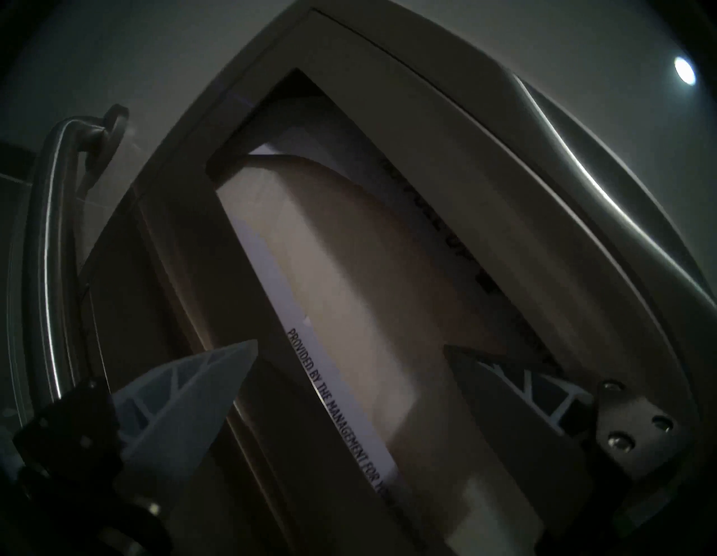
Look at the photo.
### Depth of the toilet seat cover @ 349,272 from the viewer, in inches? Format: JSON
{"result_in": 4.6}

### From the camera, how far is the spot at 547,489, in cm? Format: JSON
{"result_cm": 5.4}

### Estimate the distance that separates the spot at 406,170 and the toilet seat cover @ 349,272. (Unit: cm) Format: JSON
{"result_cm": 4.7}

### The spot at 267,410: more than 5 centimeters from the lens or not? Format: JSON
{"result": true}

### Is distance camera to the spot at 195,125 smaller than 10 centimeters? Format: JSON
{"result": false}

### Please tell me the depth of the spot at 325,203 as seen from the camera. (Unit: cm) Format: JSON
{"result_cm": 12.6}

